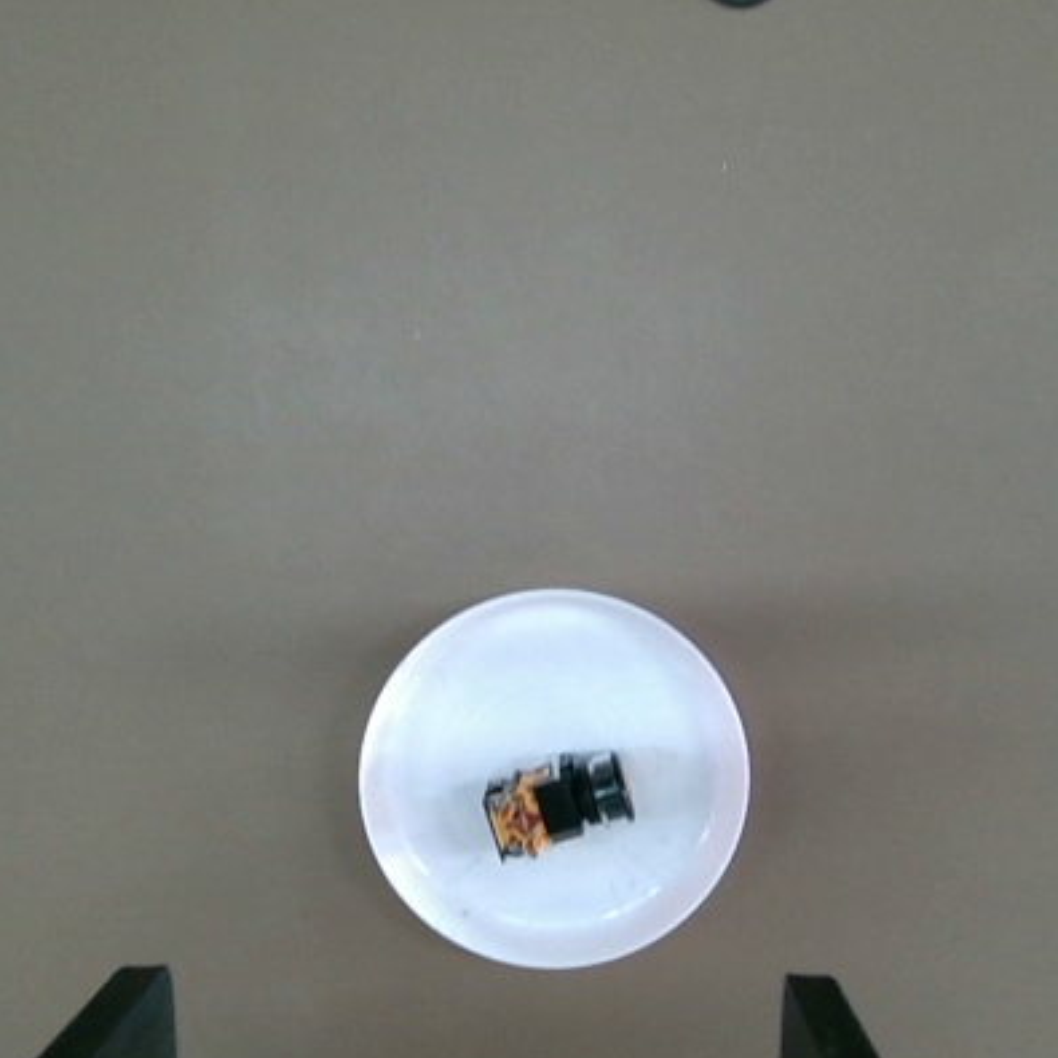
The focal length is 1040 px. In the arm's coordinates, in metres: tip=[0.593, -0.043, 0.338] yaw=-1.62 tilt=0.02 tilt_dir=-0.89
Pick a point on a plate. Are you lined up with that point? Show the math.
Plate: at (529, 678)
Spot straight below the gripper: (517, 674)
Gap right in the picture ≈ 0.005 m
Gap up in the picture ≈ -0.003 m
Picture right, in the arm's axes = (cos(yaw), sin(yaw)) = (cos(-1.62), sin(-1.62)) = (-0.049, -0.999)
Picture up, in the arm's axes = (-sin(yaw), cos(yaw)) = (0.999, -0.049)
Move = gap right * picture right + gap up * picture up = 0.005 * (-0.049, -0.999) + (-0.003) * (0.999, -0.049) = (-0.003, -0.005) m
Target = tip + move = (0.593, -0.043) + (-0.003, -0.005) = (0.590, -0.048) m
Distance to move = sqrt((-0.003)^2 + (-0.005)^2) = 0.006 m
Lined up (within 0.02 m)? 0.006 < 0.02, so yes
